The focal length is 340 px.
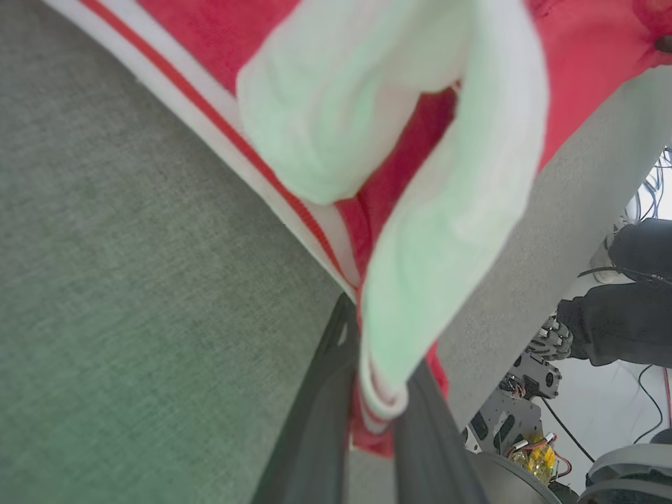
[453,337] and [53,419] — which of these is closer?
[53,419]

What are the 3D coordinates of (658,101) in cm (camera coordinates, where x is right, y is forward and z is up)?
(33.6, 30.9, 15.7)

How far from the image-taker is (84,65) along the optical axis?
0.093 metres

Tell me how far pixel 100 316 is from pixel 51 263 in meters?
0.017

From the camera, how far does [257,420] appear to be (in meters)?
0.118

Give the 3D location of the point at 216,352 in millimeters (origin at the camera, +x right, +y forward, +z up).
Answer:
(-36, 110, -30)

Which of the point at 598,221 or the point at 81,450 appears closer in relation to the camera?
the point at 81,450

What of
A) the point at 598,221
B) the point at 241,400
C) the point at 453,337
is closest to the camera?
the point at 241,400

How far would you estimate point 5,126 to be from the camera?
0.283 ft

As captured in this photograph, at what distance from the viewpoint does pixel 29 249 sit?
89mm

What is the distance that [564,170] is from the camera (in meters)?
0.208

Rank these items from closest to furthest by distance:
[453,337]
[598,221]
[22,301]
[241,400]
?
1. [22,301]
2. [241,400]
3. [453,337]
4. [598,221]

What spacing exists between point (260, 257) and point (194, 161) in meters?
0.035

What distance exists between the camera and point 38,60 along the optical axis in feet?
0.291

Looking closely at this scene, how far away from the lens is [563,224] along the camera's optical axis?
8.42 inches

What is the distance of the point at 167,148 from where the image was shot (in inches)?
3.99

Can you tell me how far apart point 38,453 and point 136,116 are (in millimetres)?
90

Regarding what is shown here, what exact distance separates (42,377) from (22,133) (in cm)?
6.0

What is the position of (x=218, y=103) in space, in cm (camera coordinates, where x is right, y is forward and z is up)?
(-3.1, 9.2, 3.9)

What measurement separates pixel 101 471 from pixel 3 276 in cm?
5.6

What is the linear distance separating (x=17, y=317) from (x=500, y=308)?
19.4cm

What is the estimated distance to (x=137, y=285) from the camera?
0.099 m

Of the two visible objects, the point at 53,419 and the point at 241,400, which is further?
the point at 241,400
